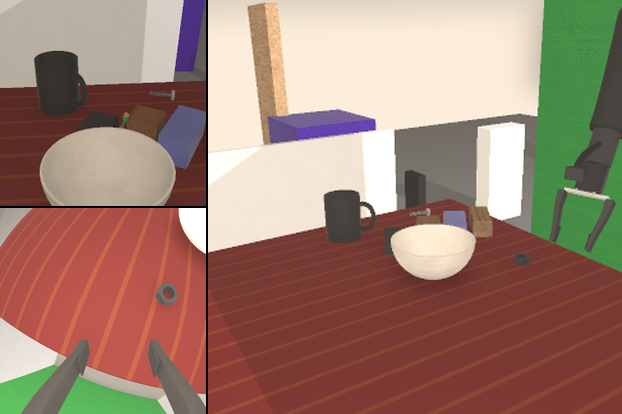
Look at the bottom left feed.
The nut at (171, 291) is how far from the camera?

approx. 0.15 metres

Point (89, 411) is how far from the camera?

approx. 0.42 metres

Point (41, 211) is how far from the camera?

approx. 0.23 metres

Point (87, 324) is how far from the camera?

approx. 0.16 metres

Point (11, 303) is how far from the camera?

approx. 0.18 metres

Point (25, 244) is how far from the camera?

approx. 0.21 metres

